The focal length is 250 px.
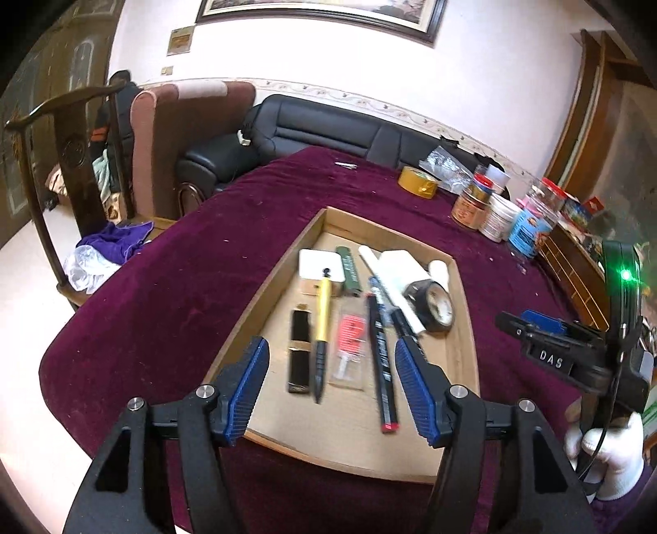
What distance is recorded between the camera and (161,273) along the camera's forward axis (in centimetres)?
22.1

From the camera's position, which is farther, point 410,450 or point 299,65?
point 299,65

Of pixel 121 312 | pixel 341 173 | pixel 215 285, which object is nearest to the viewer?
pixel 121 312

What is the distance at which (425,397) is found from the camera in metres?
0.074

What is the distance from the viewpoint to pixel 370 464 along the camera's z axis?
0.486 ft

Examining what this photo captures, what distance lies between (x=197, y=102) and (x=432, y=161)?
1368 mm

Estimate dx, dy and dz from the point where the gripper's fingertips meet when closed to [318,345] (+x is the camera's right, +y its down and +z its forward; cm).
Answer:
(-0.9, 2.1, 7.3)

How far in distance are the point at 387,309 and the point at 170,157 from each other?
131.4 cm

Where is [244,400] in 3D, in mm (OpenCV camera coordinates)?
(-30, 43, 78)

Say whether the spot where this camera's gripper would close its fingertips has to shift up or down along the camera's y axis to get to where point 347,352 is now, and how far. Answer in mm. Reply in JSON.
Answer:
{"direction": "down", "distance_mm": 30}

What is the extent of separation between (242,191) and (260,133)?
1283mm

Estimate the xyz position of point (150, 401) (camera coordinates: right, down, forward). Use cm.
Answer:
(-13.2, 9.1, 13.5)

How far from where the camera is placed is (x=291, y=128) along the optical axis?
1.370 metres

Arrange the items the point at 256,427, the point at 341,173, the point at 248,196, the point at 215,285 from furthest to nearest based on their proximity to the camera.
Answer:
the point at 341,173 > the point at 248,196 > the point at 215,285 > the point at 256,427

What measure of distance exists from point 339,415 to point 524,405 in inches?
5.66

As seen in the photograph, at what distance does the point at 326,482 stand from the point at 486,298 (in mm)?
351

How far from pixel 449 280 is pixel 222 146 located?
137.8cm

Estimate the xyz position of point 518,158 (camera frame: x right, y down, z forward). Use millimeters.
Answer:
(1401, -887, 1336)

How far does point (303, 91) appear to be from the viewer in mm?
1401

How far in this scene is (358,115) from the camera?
4.384 ft

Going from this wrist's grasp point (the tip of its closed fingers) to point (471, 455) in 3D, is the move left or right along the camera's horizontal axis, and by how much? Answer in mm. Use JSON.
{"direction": "right", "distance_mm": 37}

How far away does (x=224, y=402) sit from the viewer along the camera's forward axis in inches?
2.71

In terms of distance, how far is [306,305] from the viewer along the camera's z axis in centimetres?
25.0

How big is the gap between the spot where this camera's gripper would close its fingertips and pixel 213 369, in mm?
79

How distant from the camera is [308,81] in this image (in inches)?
53.38

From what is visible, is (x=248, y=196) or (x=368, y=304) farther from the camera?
(x=248, y=196)

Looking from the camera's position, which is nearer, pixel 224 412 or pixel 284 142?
pixel 224 412
